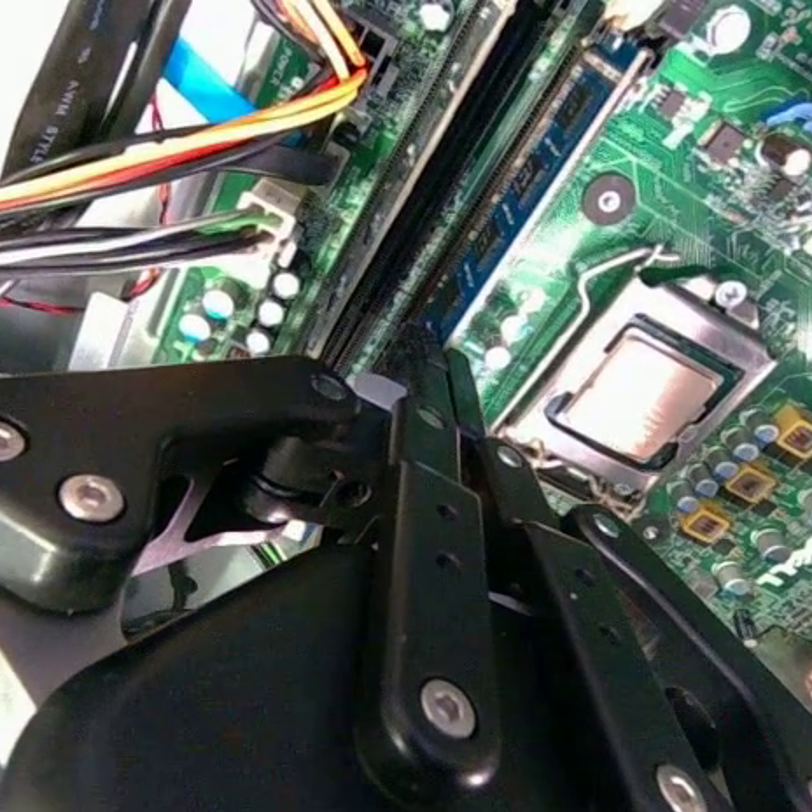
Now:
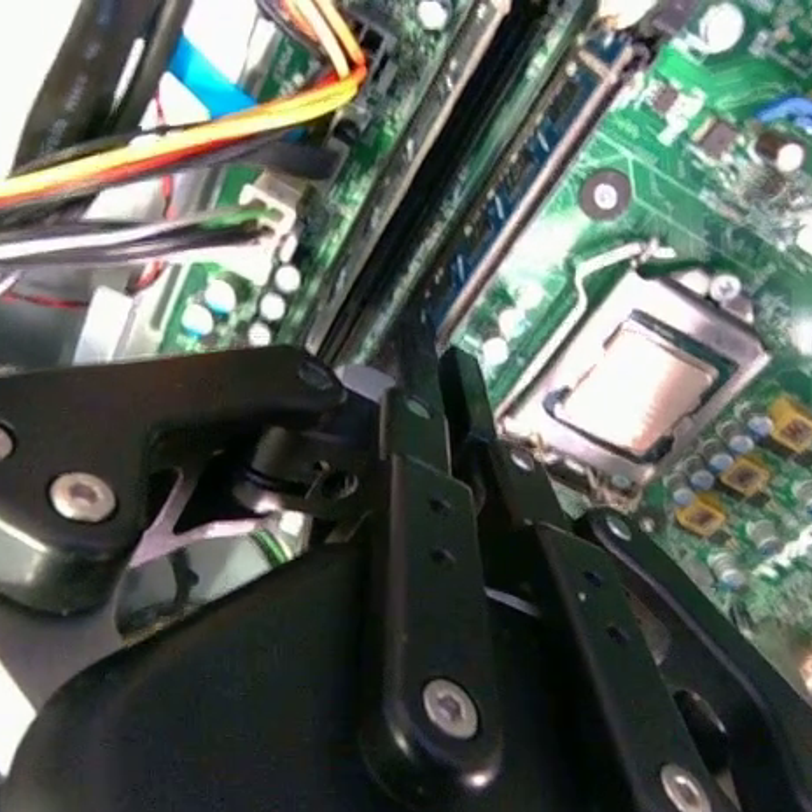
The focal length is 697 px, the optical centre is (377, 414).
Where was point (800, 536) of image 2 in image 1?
[806, 544]
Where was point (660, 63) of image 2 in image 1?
[665, 66]
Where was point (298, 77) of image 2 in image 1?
[297, 81]
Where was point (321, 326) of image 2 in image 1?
[321, 332]
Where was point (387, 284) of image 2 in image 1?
[388, 289]
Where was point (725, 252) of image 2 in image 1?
[730, 258]
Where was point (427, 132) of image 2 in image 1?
[429, 136]
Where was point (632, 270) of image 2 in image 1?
[636, 275]
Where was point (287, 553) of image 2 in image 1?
[283, 557]
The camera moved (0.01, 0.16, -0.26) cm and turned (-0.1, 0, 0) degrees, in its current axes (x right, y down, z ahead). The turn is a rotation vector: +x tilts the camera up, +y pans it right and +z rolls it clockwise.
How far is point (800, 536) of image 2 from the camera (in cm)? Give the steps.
Same point in image 1: (806, 544)
Lens distortion: small
Corrected for the turn = (806, 544) rotated by (0.1, 0, 0) degrees = (806, 543)
Disparity in y = 543 - 536 = 7 px, too small to triangulate
Estimated depth ≈ 21.5 cm
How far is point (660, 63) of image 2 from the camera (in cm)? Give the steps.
Same point in image 1: (665, 66)
Lens distortion: small
Corrected for the turn = (665, 66) rotated by (0.1, 0, 0) degrees = (665, 64)
Disparity in x = 665 - 660 = 5 px, too small to triangulate
Estimated depth ≈ 14.5 cm
